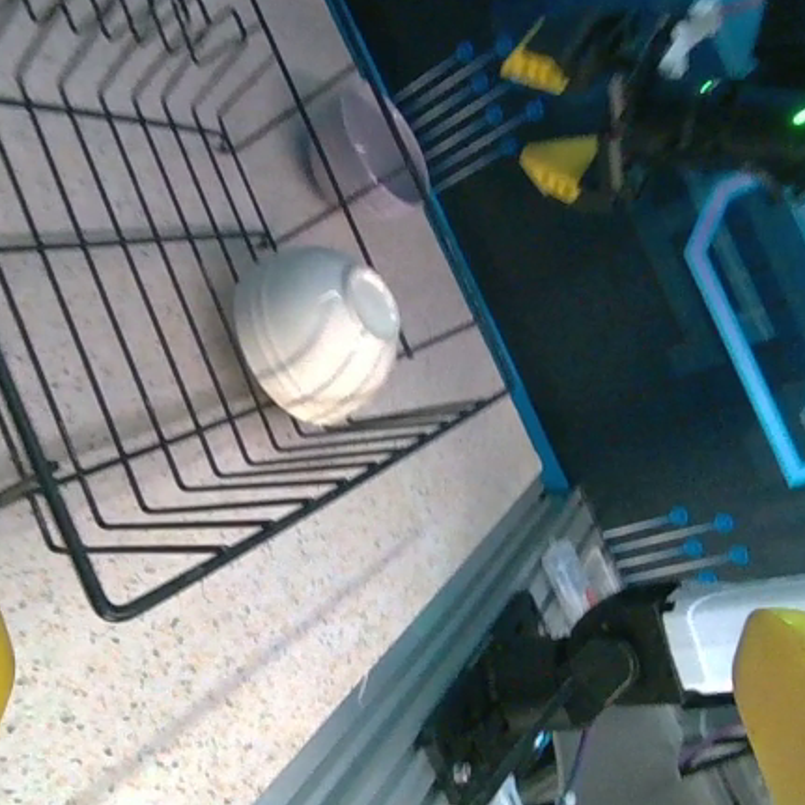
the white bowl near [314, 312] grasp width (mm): 106
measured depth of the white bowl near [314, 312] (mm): 423
